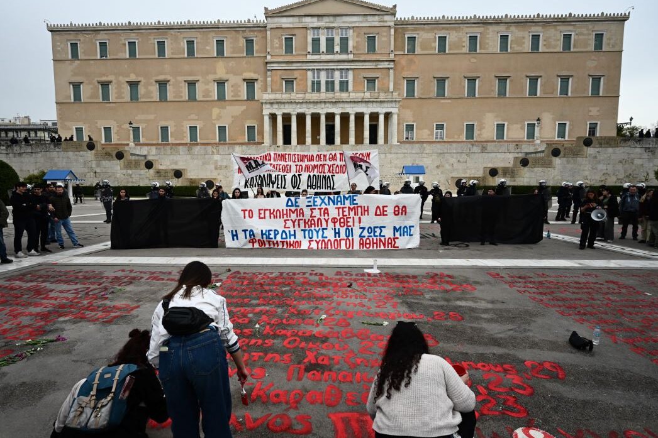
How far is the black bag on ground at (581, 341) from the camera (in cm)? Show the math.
Edges: (569, 336), (593, 349)
Real size ≈ 31.3 cm
Size in pixels = sqrt((593 - 569)^2 + (349 - 336)^2) = 27 px
Focal length ≈ 380 px
Distance from the camera = focal length * real size / size in pixels = 380 * 31.3 / 27 = 440.5 cm
